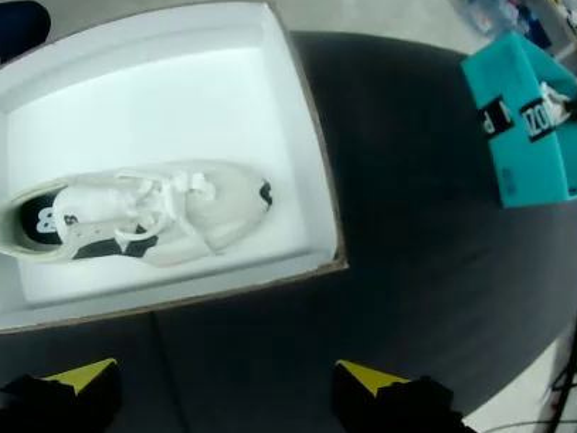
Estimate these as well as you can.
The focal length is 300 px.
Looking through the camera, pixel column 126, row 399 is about 285 mm away.
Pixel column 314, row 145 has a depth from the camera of 276 mm.
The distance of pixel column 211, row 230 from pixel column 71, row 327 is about 222 mm.
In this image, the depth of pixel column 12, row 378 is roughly 237 mm.
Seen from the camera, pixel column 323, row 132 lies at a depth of 375 mm.
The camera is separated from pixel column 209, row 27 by 289 mm.
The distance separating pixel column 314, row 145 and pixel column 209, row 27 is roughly 187 mm.
